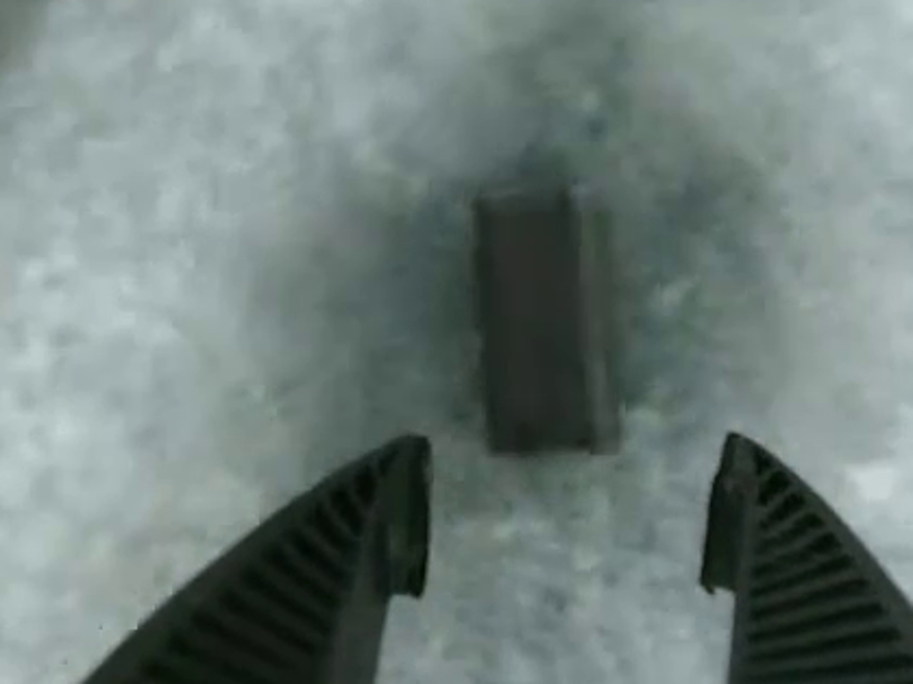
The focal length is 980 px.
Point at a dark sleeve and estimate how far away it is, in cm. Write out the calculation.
Location: (543, 319)
Endpoints: (538, 186), (552, 449)
Apparent size = sqrt((552 - 538)^2 + (449 - 186)^2) = 263 px
Real size ≈ 3.5 cm
Distance from the camera = focal length * real size / apparent size = 980 * 3.5 / 263 = 13.0 cm
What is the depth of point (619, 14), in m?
0.14
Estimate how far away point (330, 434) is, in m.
0.13
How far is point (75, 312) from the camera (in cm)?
13.3
